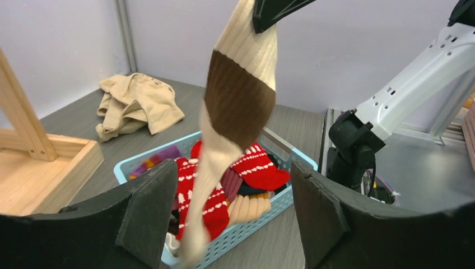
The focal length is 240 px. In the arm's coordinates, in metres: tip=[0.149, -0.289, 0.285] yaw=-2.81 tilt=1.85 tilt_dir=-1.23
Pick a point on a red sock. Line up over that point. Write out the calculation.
Red sock: at (215, 210)
Where the gripper would land: below the picture
Gap right in the picture ≈ -0.020 m
Gap up in the picture ≈ 0.100 m
Picture right, in the arm's axes = (cos(yaw), sin(yaw)) = (cos(-2.81), sin(-2.81)) = (-0.946, -0.326)
Picture up, in the arm's axes = (-sin(yaw), cos(yaw)) = (0.326, -0.946)
Move = gap right × picture right + gap up × picture up = -0.020 × (-0.946, -0.326) + 0.100 × (0.326, -0.946) = (0.052, -0.088) m
Target = tip + move = (0.149, -0.289) + (0.052, -0.088) = (0.201, -0.377) m
Length of the move = √(0.052² + (-0.088)²) = 0.102 m
Lined up to begin with (within 0.02 m)? 0.102 ≥ 0.02, so no
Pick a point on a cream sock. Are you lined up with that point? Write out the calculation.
Cream sock: at (240, 93)
Where the gripper would land: below the picture
Gap right in the picture ≈ 0.003 m
Gap up in the picture ≈ 0.055 m
Picture right, in the arm's axes = (cos(yaw), sin(yaw)) = (cos(-2.81), sin(-2.81)) = (-0.946, -0.326)
Picture up, in the arm's axes = (-sin(yaw), cos(yaw)) = (0.326, -0.946)
Move = gap right × picture right + gap up × picture up = 0.003 × (-0.946, -0.326) + 0.055 × (0.326, -0.946) = (0.015, -0.053) m
Target = tip + move = (0.149, -0.289) + (0.015, -0.053) = (0.164, -0.342) m
Length of the move = √(0.015² + (-0.053)²) = 0.055 m
Lined up (within 0.02 m)? 0.055 ≥ 0.02, so no
